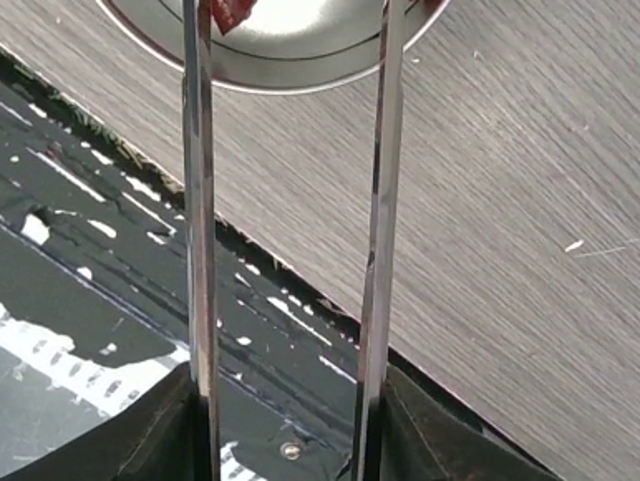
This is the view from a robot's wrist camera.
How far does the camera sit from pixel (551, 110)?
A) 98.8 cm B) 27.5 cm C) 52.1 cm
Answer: B
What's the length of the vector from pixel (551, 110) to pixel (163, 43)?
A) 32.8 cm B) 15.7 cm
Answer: B
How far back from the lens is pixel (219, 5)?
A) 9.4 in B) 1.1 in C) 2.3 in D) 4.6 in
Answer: A
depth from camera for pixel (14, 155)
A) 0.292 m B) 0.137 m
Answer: A
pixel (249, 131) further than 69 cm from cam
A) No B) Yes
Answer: A
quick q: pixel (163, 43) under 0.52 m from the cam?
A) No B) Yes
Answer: B
